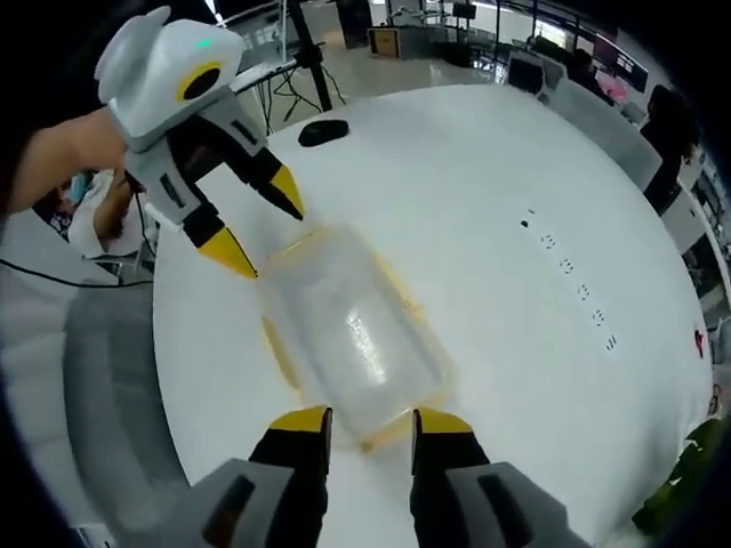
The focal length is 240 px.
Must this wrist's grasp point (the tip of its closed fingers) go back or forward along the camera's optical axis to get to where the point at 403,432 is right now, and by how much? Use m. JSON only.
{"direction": "forward", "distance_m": 0.071}

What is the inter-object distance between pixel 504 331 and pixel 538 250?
0.122 meters

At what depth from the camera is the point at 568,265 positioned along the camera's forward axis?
0.232m

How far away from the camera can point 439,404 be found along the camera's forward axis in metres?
0.204

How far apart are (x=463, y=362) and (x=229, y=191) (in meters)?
0.477

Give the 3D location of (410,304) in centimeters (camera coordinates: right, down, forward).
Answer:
(4.4, 1.3, 24.6)

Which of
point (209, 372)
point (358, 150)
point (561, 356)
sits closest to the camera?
point (561, 356)

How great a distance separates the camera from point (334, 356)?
0.777ft

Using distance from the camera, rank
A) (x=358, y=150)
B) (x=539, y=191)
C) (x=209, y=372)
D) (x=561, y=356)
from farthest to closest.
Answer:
(x=358, y=150) > (x=539, y=191) > (x=209, y=372) > (x=561, y=356)

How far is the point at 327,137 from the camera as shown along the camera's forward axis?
38.3cm

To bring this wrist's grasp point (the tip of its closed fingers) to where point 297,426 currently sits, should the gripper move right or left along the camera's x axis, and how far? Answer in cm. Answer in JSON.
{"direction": "left", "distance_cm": 3.8}

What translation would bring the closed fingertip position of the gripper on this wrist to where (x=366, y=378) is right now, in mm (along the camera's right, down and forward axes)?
(-13, 29, 96)

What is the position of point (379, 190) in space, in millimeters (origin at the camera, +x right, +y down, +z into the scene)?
(17, -142, 315)

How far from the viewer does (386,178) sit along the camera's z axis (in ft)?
1.058

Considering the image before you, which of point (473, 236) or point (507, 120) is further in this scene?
point (507, 120)

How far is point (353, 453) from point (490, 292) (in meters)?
0.218

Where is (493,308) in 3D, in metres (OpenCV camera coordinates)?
(0.134, 0.018, 0.230)

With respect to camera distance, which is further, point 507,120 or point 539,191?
point 507,120

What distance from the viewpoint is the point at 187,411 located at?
0.229 metres

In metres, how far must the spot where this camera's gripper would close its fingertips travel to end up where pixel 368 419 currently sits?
0.105

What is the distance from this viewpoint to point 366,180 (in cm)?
32.6

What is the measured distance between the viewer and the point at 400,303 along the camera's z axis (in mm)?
248

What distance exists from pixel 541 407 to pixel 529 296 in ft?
0.407

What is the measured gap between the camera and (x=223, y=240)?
0.133m

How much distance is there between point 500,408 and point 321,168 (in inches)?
16.27

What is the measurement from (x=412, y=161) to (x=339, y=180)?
118 mm

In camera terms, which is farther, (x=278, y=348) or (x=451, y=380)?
(x=278, y=348)
